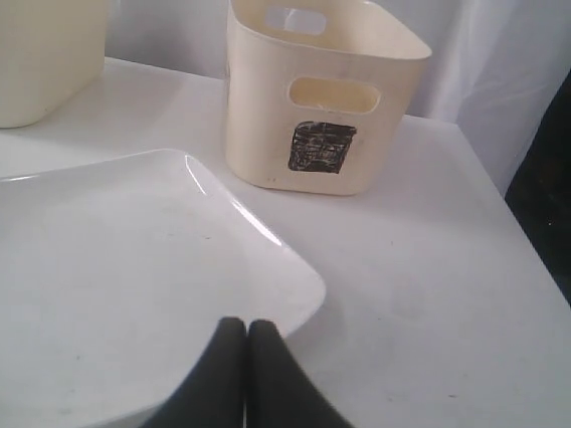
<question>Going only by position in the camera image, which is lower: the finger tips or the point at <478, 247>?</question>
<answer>the finger tips</answer>
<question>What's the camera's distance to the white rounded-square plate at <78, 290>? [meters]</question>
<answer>0.352</answer>
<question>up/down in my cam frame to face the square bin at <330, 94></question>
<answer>up</answer>
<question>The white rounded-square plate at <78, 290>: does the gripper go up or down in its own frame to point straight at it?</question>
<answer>down</answer>
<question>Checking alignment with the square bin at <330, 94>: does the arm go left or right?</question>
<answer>right</answer>
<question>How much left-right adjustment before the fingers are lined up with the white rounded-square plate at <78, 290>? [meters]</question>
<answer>0.117 to the left</answer>
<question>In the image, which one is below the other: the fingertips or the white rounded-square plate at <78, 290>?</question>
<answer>the fingertips</answer>
